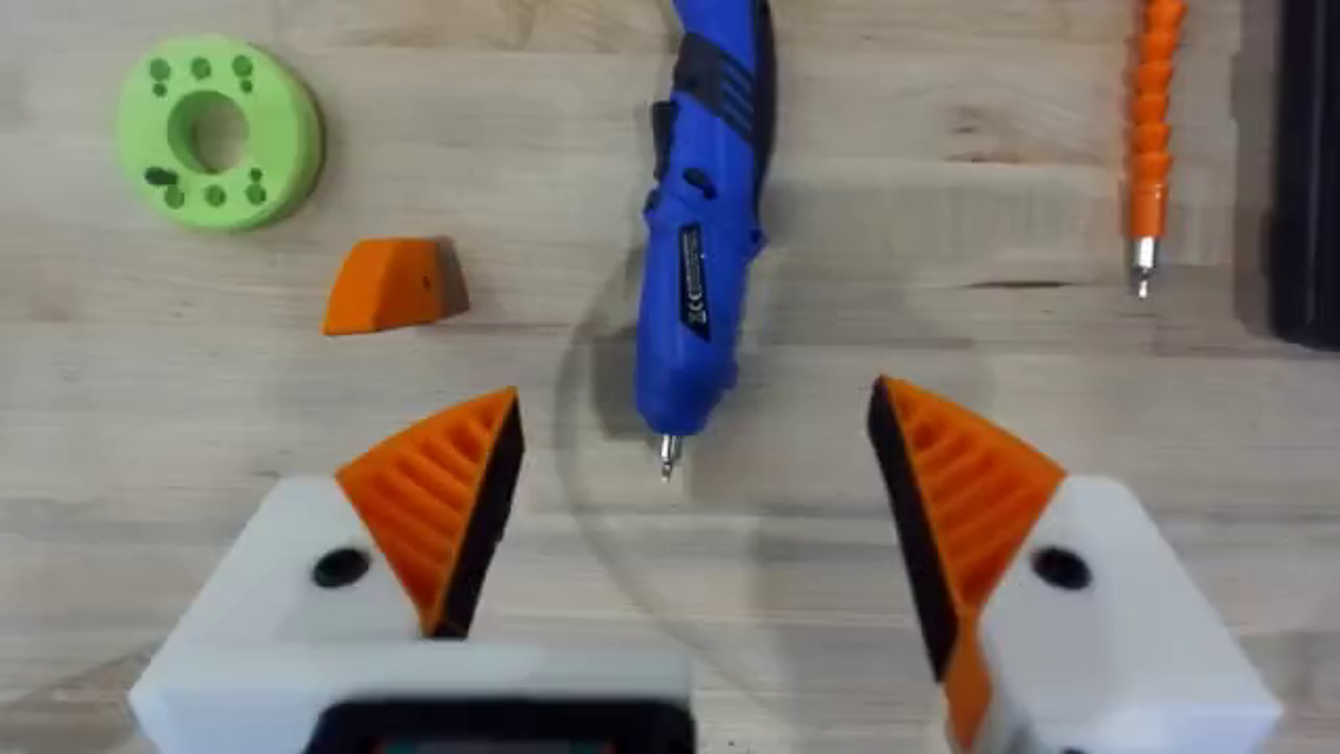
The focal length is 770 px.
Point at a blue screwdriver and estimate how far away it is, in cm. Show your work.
Location: (715, 122)
Edge pixels: (650, 235), (765, 243)
Size in pixels = √((765 − 650)² + (243 − 235)²) = 115 px
Actual size ≈ 5.3 cm
Depth = focal length × actual size ÷ size in pixels = 770 × 5.3 ÷ 115 = 35.5 cm
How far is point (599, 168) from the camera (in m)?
0.373
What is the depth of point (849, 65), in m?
0.366
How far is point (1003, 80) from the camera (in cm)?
36.6
